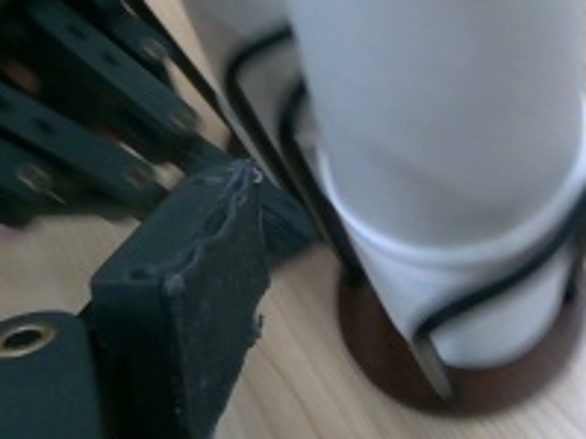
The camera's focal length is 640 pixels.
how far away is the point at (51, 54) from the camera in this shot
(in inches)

around 6.9 inches

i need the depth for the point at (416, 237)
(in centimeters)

around 16.5 centimeters

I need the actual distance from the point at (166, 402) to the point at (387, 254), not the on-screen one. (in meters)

around 0.111 meters

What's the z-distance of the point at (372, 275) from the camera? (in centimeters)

around 21.6 centimeters

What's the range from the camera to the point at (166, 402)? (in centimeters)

around 7.5 centimeters

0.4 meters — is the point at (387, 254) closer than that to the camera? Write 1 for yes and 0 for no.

1

